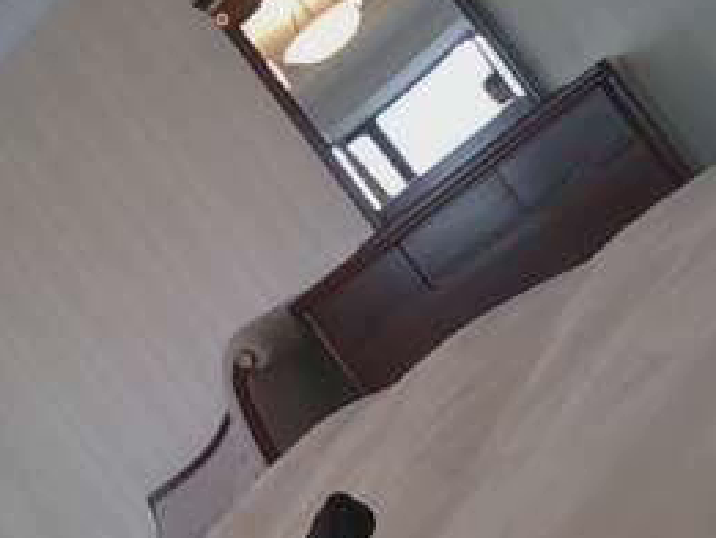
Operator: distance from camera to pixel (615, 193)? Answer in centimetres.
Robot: 286.8
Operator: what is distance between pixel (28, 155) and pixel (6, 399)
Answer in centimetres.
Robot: 97.8
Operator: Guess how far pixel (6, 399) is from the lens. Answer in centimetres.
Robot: 414.3
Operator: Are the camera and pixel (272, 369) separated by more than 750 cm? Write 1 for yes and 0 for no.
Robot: 0
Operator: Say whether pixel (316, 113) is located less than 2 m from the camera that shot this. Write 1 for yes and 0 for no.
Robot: 0
